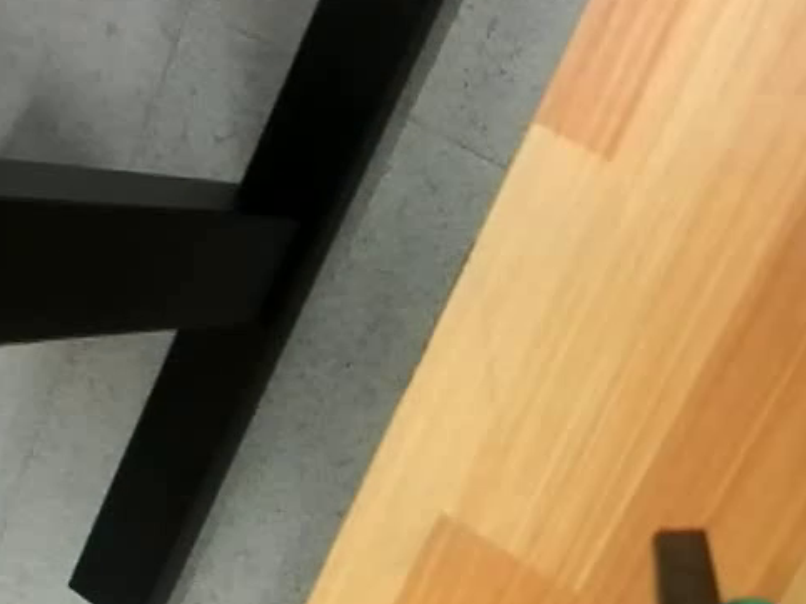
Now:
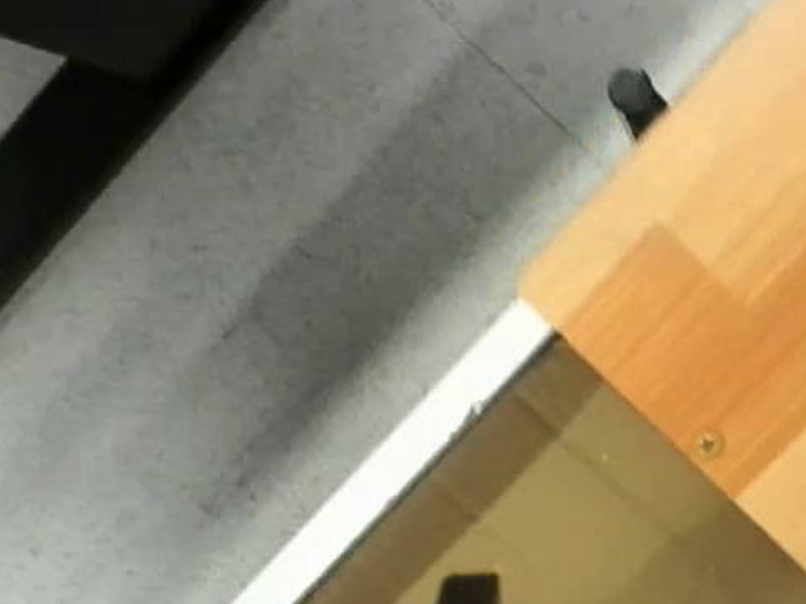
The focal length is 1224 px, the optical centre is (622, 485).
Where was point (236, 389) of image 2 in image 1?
hidden
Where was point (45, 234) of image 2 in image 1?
[200, 489]
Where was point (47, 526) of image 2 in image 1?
out of view
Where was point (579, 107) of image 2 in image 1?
hidden
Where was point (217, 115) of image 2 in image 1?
[328, 334]
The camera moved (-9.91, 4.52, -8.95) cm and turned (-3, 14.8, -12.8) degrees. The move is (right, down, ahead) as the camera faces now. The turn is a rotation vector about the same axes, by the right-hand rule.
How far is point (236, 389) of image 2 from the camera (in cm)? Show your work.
Match in image 1: hidden, so can't triangulate
Depth ≈ 90.7 cm
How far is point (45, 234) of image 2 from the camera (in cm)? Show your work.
Match in image 1: (200, 489)
Lens distortion: small
Without the rotation = (200, 489) rotated by (3, -14.8, 12.8) degrees = (-178, 276)
Parallax in x = -178 - 45 = -223 px
Pixels from centre = -178 - 622 = -800 px
Depth = (focal length * move right - pixels from centre * move ahead) / parallax = (1224 * (-9.91) - (-800) * (-8.95)) / (-223) = (-12129.84 - 7160) / (-223) = -19289.84 / (-223) = 86.5 cm
